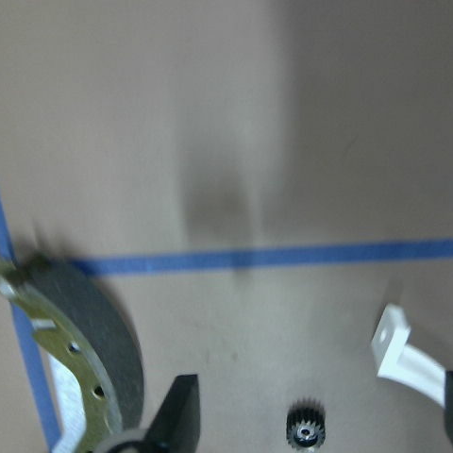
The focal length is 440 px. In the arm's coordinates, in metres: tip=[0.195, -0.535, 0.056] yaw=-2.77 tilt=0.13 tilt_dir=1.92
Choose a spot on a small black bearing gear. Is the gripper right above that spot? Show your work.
Small black bearing gear: at (305, 420)
Going straight down, the gripper lands at: (310, 308)
Error right in the picture ≈ -0.004 m
Error up in the picture ≈ -0.065 m
Picture right, in the arm's axes = (cos(yaw), sin(yaw)) = (cos(-2.77), sin(-2.77)) = (-0.932, -0.363)
Picture up, in the arm's axes = (-sin(yaw), cos(yaw)) = (0.363, -0.932)
Move = error right × picture right + error up × picture up = -0.004 × (-0.932, -0.363) + (-0.065) × (0.363, -0.932) = (-0.020, 0.062) m
New position = tip + move = (0.195, -0.535) + (-0.020, 0.062) = (0.175, -0.473) m
Distance to move = √((-0.020)² + 0.062²) = 0.065 m
Lined up (within 0.02 m)? 0.065 ≥ 0.02, so no
